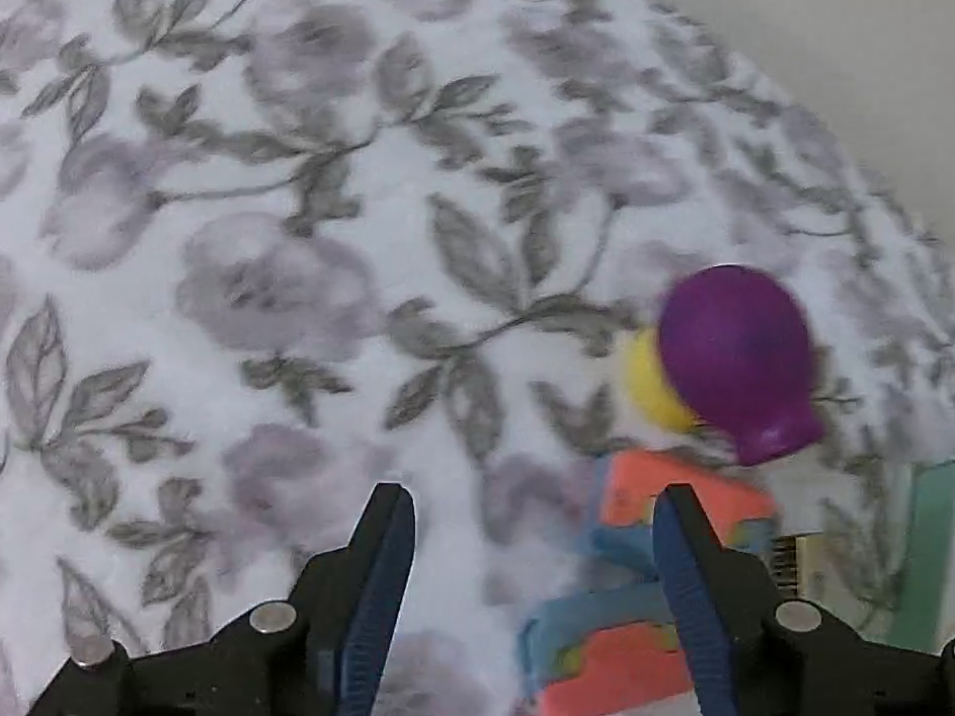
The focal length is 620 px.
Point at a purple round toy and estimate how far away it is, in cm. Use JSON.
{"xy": [731, 336], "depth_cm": 19.1}
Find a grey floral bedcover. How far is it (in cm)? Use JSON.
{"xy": [208, 176], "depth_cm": 21.4}
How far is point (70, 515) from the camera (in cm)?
15.6
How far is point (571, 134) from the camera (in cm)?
28.0
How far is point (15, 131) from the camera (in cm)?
18.9
